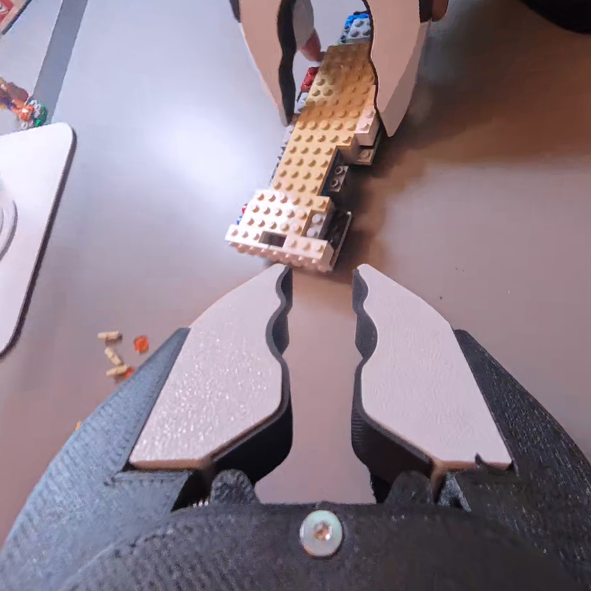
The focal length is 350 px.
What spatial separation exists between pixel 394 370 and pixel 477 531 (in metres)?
0.036

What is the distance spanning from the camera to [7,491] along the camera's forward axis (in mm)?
270

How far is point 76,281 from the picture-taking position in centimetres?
29.6

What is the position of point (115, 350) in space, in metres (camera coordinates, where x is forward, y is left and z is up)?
(0.260, 0.126, -0.039)

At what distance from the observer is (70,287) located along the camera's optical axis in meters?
0.297

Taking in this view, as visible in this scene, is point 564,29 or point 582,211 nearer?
point 582,211

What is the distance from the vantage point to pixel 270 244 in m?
0.199

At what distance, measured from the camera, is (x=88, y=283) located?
0.289 metres

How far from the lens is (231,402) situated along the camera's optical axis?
75 millimetres

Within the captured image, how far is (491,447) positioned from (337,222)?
14.3 centimetres

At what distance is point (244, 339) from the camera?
0.092 m

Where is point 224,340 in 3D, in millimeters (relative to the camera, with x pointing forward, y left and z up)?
(92, 18, -11)

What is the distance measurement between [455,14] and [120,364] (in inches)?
12.43

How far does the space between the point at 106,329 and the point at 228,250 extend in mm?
112

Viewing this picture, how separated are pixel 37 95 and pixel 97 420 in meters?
0.468

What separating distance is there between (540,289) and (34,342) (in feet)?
1.167

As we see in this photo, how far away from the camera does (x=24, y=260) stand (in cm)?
32.6

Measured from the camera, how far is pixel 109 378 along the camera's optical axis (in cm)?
25.6

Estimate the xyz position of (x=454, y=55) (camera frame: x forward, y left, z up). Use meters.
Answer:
(0.204, -0.097, 0.146)
